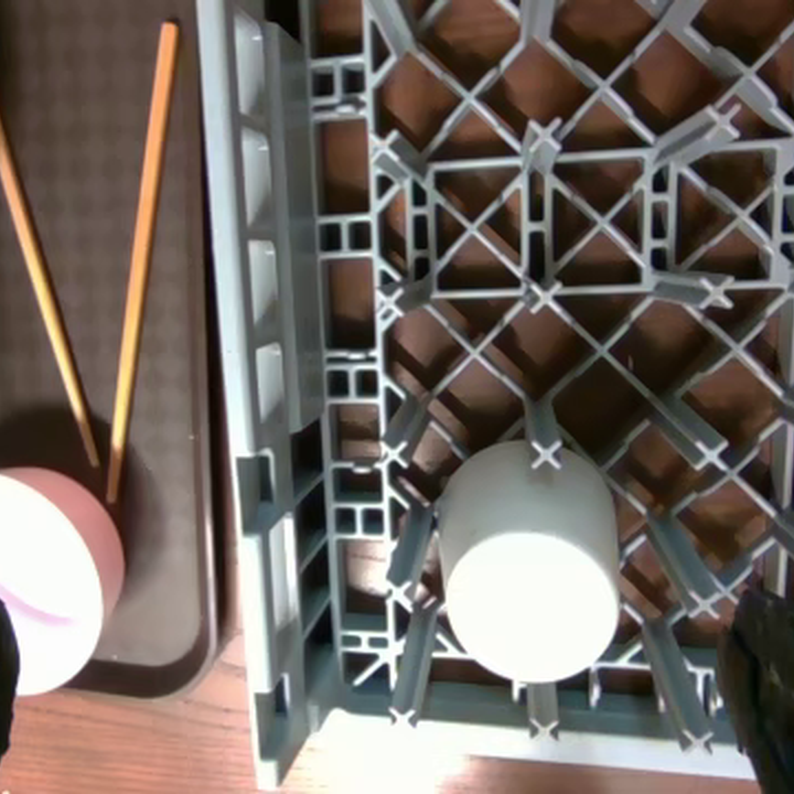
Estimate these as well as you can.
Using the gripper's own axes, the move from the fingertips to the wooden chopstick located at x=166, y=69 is 9 centimeters to the left, 7 centimeters up and 30 centimeters forward.
